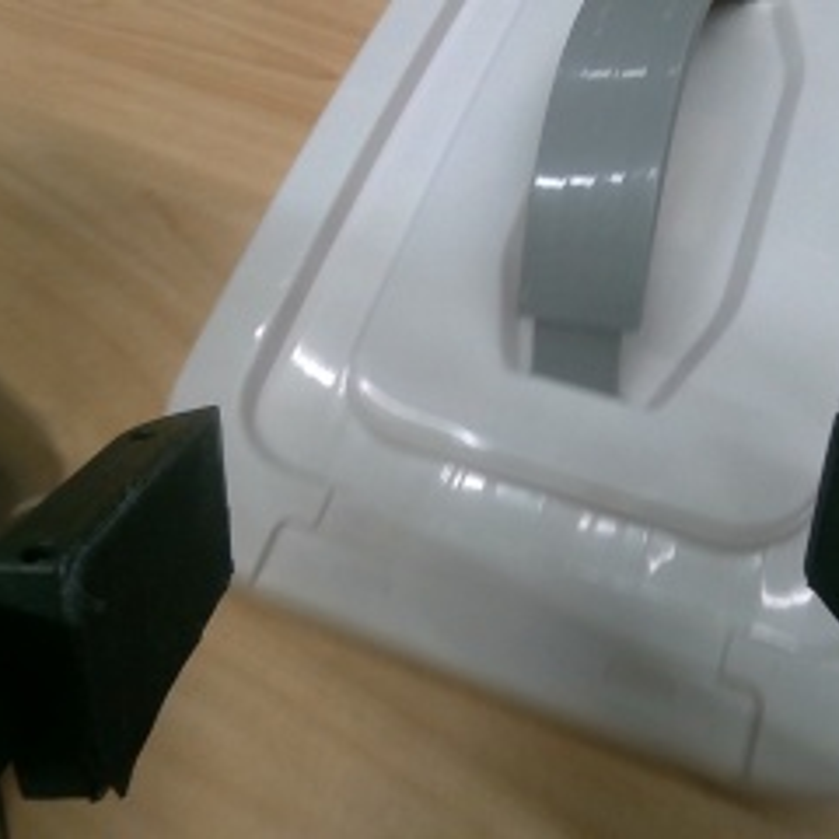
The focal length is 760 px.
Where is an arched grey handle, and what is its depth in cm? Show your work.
Location: (627, 54)
Edge pixels: (537, 171), (657, 197)
Apparent span = sqrt((657 - 537)**2 + (197 - 171)**2) = 123 px
Physical span ~ 2.3 cm
Depth = focal length * physical span / apparent span = 760 * 2.3 / 123 = 14.2 cm
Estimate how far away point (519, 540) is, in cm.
14.7
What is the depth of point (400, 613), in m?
0.15
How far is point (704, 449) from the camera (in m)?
0.15
